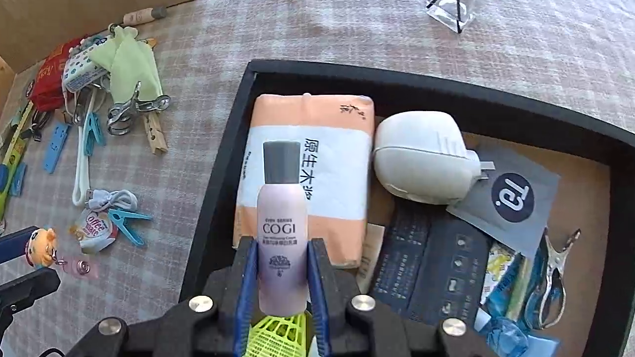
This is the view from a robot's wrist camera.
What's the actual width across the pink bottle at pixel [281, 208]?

~1.9 centimeters

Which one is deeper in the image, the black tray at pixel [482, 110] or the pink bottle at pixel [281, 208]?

the black tray

